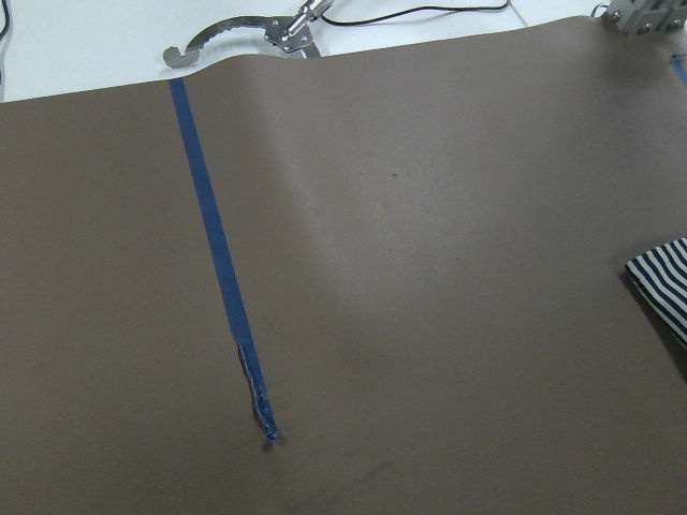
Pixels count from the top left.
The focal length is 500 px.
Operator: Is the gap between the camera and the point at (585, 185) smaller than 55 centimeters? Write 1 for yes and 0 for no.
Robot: 1
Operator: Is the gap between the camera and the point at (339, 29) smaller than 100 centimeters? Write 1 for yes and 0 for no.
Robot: 1
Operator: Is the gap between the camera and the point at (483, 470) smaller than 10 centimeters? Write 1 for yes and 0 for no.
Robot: 0
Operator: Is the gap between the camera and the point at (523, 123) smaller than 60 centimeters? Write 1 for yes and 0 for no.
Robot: 1
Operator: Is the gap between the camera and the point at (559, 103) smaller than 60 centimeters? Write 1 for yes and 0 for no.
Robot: 1
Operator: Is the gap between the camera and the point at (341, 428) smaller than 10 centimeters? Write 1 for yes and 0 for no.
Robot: 0
